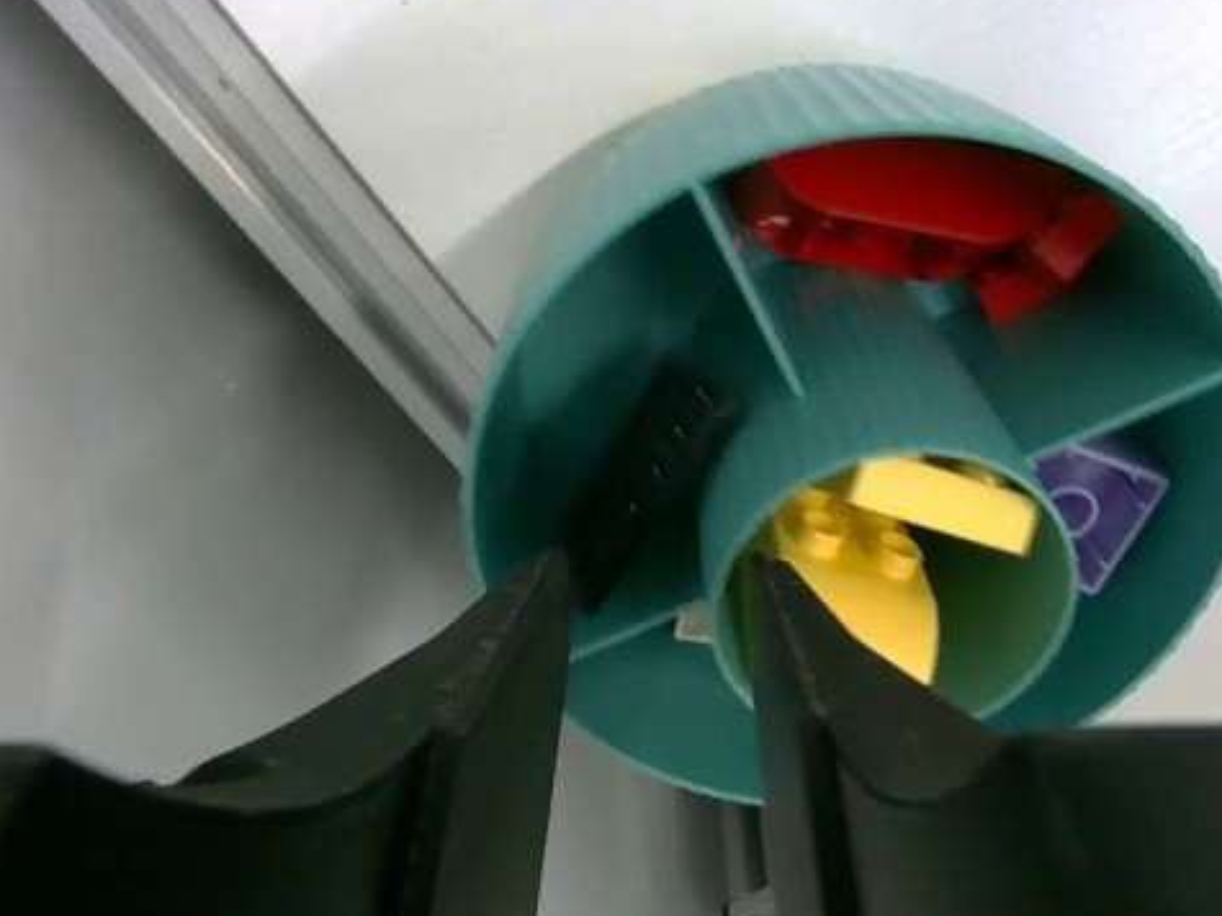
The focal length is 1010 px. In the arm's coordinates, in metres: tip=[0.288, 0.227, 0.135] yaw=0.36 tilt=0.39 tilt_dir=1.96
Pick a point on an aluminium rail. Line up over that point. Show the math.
Aluminium rail: pixel (204, 99)
Going straight down, the gripper lands at: (665, 468)
Error right in the picture ≈ -0.130 m
Error up in the picture ≈ 0.047 m
Picture right, in the arm's axes = (cos(yaw), sin(yaw)) = (cos(0.36), sin(0.36)) = (0.936, 0.352)
Picture up, in the arm's axes = (-sin(yaw), cos(yaw)) = (-0.352, 0.936)
Move = error right × picture right + error up × picture up = -0.130 × (0.936, 0.352) + 0.047 × (-0.352, 0.936) = (-0.138, -0.002) m
Target = tip + move = (0.288, 0.227) + (-0.138, -0.002) = (0.150, 0.225) m
Length of the move = √((-0.138)² + (-0.002)²) = 0.138 m
Lined up before moving (within 0.02 m)? 0.138 ≥ 0.02, so no
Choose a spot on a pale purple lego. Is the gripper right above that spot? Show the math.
Pale purple lego: pixel (1099, 505)
Going straight down, the gripper lands at: (665, 468)
Error right in the picture ≈ 0.091 m
Error up in the picture ≈ -0.022 m
Picture right, in the arm's axes = (cos(yaw), sin(yaw)) = (cos(0.36), sin(0.36)) = (0.936, 0.352)
Picture up, in the arm's axes = (-sin(yaw), cos(yaw)) = (-0.352, 0.936)
Move = error right × picture right + error up × picture up = 0.091 × (0.936, 0.352) + (-0.022) × (-0.352, 0.936) = (0.093, 0.011) m
Target = tip + move = (0.288, 0.227) + (0.093, 0.011) = (0.381, 0.238) m
Length of the move = √(0.093² + 0.011²) = 0.094 m
Lined up (within 0.02 m)? 0.094 ≥ 0.02, so no
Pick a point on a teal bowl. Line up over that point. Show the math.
Teal bowl: pixel (1156, 304)
Going straight down, the gripper lands at: (665, 468)
Error right in the picture ≈ 0.093 m
Error up in the picture ≈ 0.023 m
Picture right, in the arm's axes = (cos(yaw), sin(yaw)) = (cos(0.36), sin(0.36)) = (0.936, 0.352)
Picture up, in the arm's axes = (-sin(yaw), cos(yaw)) = (-0.352, 0.936)
Move = error right × picture right + error up × picture up = 0.093 × (0.936, 0.352) + 0.023 × (-0.352, 0.936) = (0.079, 0.054) m
Target = tip + move = (0.288, 0.227) + (0.079, 0.054) = (0.367, 0.281) m
Length of the move = √(0.079² + 0.054²) = 0.096 m
Lined up before moving (within 0.02 m)? 0.096 ≥ 0.02, so no
